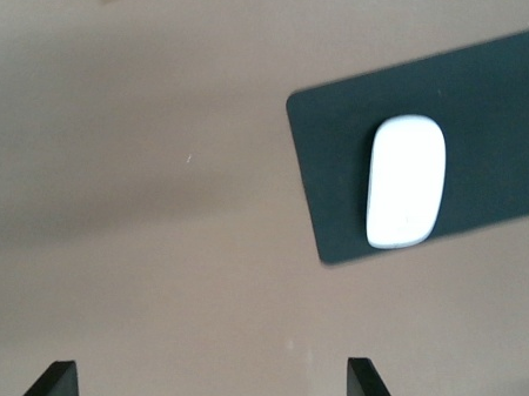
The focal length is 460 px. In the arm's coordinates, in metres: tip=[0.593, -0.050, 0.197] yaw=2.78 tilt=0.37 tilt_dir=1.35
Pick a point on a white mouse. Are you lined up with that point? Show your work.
White mouse: pixel (408, 160)
Where the gripper would land: (213, 155)
Error right in the picture ≈ 0.147 m
Error up in the picture ≈ -0.002 m
Picture right, in the arm's axes = (cos(yaw), sin(yaw)) = (cos(2.78), sin(2.78)) = (-0.935, 0.354)
Picture up, in the arm's axes = (-sin(yaw), cos(yaw)) = (-0.354, -0.935)
Move = error right × picture right + error up × picture up = 0.147 × (-0.935, 0.354) + (-0.002) × (-0.354, -0.935) = (-0.137, 0.054) m
Goal = tip + move = (0.593, -0.050) + (-0.137, 0.054) = (0.456, 0.004) m
Length of the move = √((-0.137)² + 0.054²) = 0.147 m
Lined up (within 0.02 m)? 0.147 ≥ 0.02, so no
